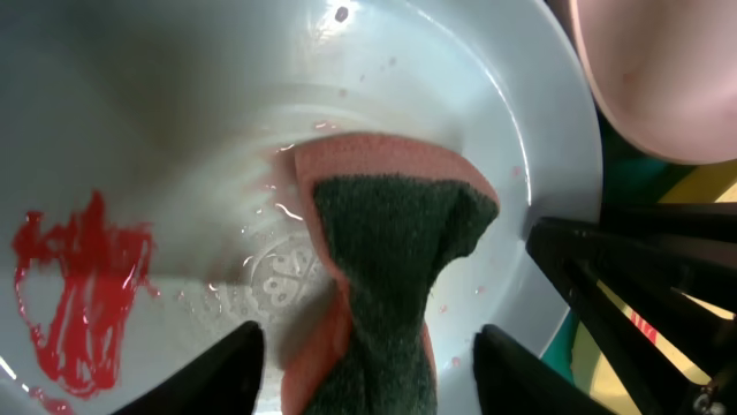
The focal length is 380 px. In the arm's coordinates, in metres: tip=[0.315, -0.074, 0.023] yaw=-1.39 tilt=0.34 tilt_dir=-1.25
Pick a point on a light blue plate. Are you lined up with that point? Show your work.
Light blue plate: at (173, 137)
Going straight down, the gripper lands at: (366, 341)
Offset right in the image: about -0.039 m
Offset up in the image: about 0.049 m
Image right, in the arm's axes = (cos(yaw), sin(yaw)) = (cos(-1.39), sin(-1.39)) = (0.180, -0.984)
Image up, in the arm's axes = (-sin(yaw), cos(yaw)) = (0.984, 0.180)
Move = offset right * image right + offset up * image up = -0.039 * (0.180, -0.984) + 0.049 * (0.984, 0.180) = (0.041, 0.047) m
Target = tip + move = (0.315, -0.074) + (0.041, 0.047) = (0.356, -0.027) m
Length of the move = sqrt(0.041^2 + 0.047^2) = 0.062 m
Lined up (within 0.02 m)? 0.062 >= 0.02, so no
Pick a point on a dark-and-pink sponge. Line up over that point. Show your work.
Dark-and-pink sponge: at (392, 254)
Going straight down, the gripper lands at: (366, 341)
Offset right in the image: about 0.005 m
Offset up in the image: about 0.027 m
Image right, in the arm's axes = (cos(yaw), sin(yaw)) = (cos(-1.39), sin(-1.39)) = (0.180, -0.984)
Image up, in the arm's axes = (-sin(yaw), cos(yaw)) = (0.984, 0.180)
Move = offset right * image right + offset up * image up = 0.005 * (0.180, -0.984) + 0.027 * (0.984, 0.180) = (0.027, 0.000) m
Target = tip + move = (0.315, -0.074) + (0.027, 0.000) = (0.342, -0.074) m
Length of the move = sqrt(0.027^2 + 0.000^2) = 0.027 m
Lined up before the move (within 0.02 m)? 0.027 >= 0.02, so no
